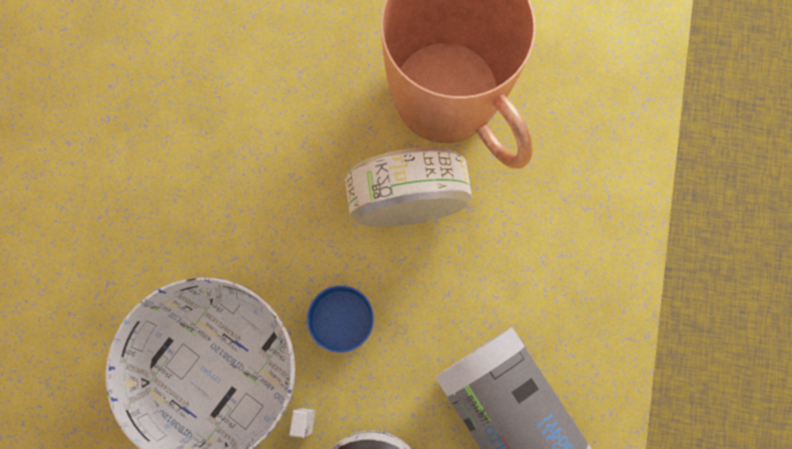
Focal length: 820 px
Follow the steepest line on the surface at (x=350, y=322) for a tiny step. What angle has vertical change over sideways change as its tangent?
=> 0 deg
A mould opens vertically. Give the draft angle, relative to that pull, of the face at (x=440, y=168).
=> 61 deg
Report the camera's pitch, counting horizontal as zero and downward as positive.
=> 79 deg
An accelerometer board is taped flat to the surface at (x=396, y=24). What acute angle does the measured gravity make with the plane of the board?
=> 3 deg
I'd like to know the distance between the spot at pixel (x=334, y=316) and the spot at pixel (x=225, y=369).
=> 9 cm
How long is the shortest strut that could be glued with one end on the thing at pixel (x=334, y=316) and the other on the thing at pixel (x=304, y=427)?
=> 4 cm
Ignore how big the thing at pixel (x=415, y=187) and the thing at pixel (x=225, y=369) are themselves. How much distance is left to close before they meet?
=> 8 cm
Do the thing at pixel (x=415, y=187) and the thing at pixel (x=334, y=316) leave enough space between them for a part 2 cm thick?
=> Yes
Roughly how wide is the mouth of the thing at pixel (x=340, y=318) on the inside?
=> 4 cm
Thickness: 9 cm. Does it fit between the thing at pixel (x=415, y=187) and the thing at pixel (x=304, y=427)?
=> Yes
